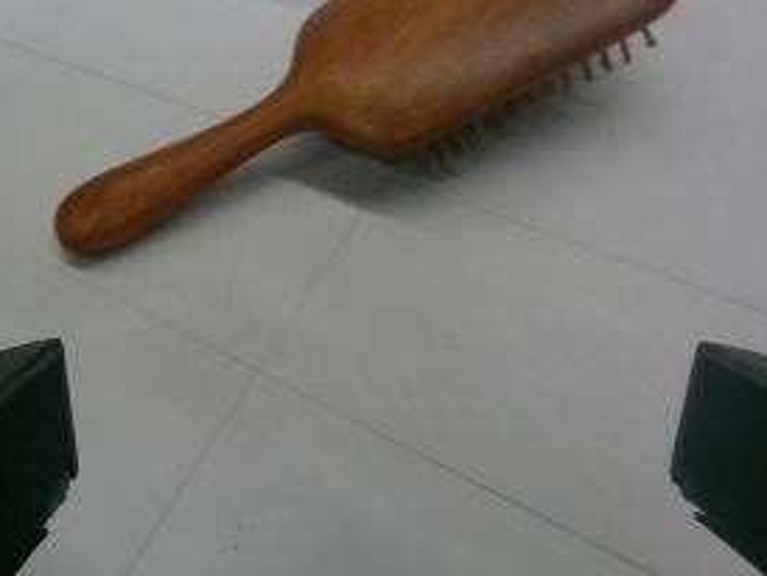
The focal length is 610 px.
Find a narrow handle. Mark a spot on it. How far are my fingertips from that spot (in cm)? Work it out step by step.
Where the fingertips would meet: at (363, 364), depth ≈ 11.2 cm
Narrow handle: at (132, 197), depth ≈ 22.3 cm
Ahead = object depth − fingertip depth = 22.3 − 11.2 = 11.1 cm
Right of the fingertips ≈ -7.6 cm
Down from the fingertips ≈ -5.5 cm
Distance = √(ahead² + right² + down²) = √(11.1² + (-7.6)² + (-5.5)²) = 14.5 cm
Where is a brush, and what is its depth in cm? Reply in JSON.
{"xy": [412, 62], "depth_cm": 20.5}
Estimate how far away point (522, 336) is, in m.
0.200
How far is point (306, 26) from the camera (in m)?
0.230
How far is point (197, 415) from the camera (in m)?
0.203
